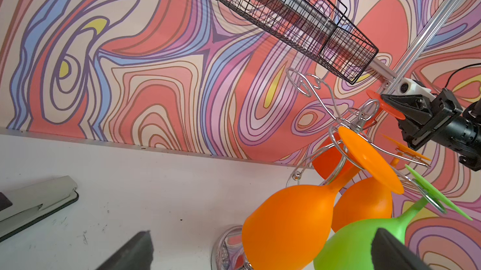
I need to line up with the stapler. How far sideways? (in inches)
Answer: Left: 12.5 inches.
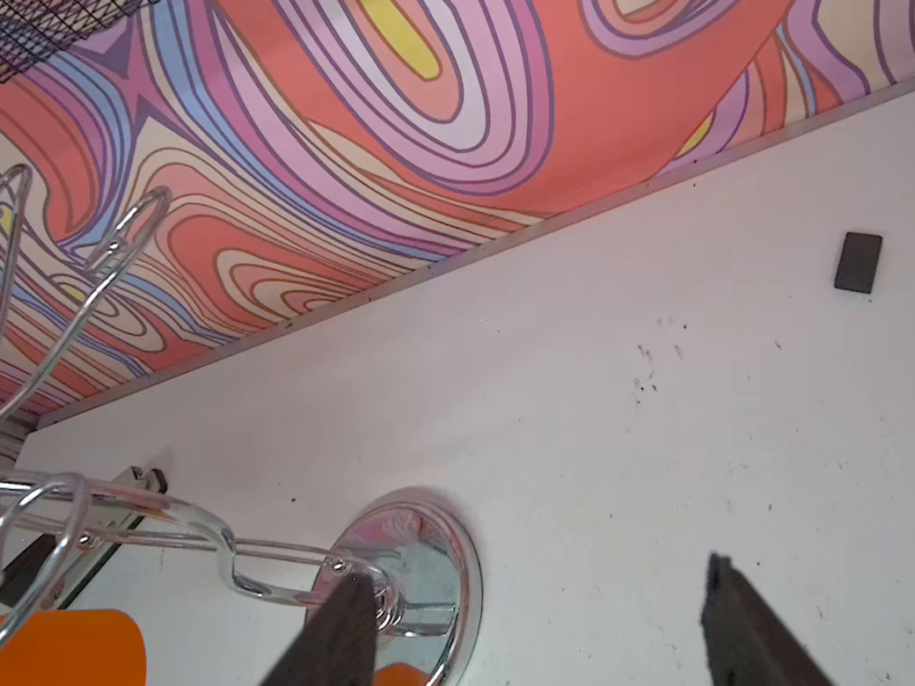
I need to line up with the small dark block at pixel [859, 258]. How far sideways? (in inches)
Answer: Right: 10.1 inches.
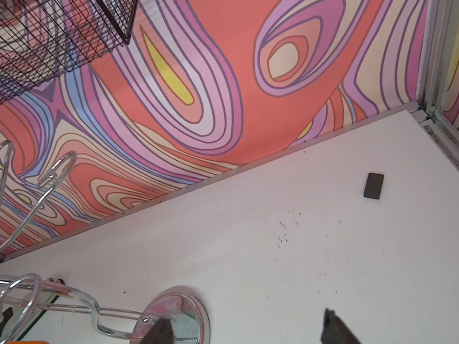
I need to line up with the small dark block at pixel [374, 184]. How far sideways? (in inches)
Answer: Right: 9.3 inches.
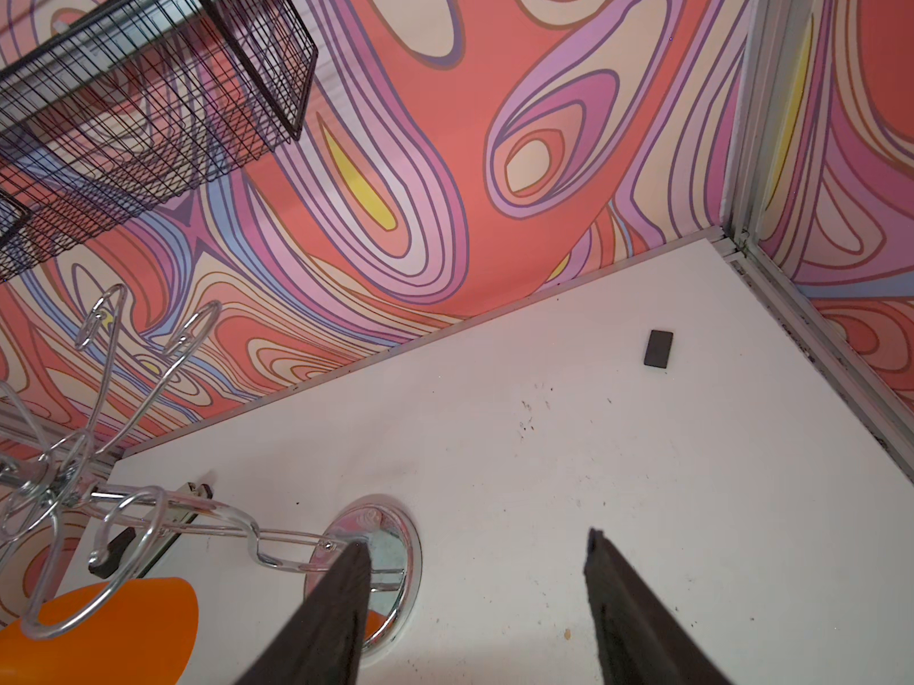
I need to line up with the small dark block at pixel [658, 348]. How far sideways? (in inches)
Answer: Right: 9.2 inches.
